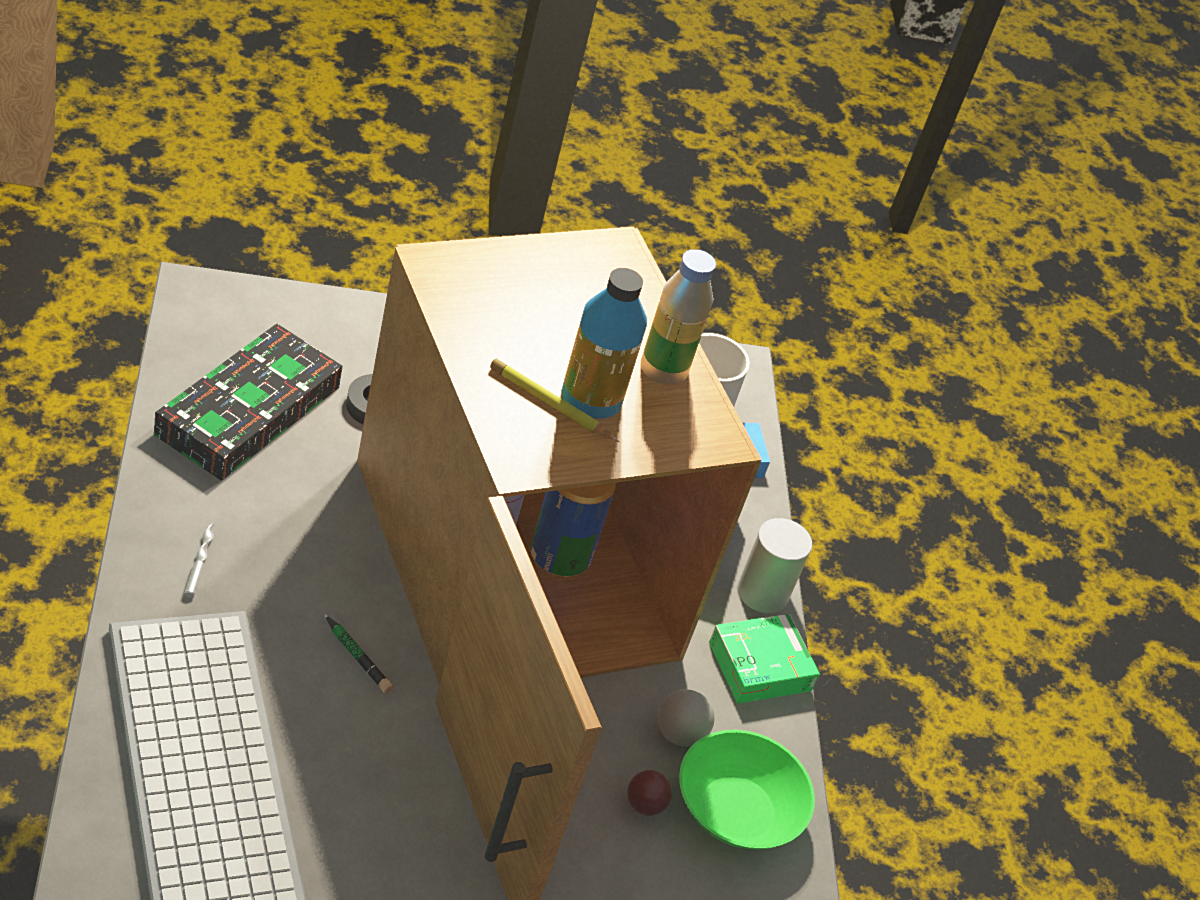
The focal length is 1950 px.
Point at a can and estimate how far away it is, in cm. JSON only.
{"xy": [570, 528], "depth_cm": 196.2}
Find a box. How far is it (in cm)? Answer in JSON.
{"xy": [763, 658], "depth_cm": 196.9}
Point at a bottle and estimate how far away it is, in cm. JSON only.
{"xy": [679, 320], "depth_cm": 175.9}
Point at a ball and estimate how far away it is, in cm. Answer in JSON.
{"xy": [649, 792], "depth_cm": 181.6}
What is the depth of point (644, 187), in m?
3.860
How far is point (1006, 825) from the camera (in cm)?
295.9
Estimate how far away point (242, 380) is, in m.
2.075
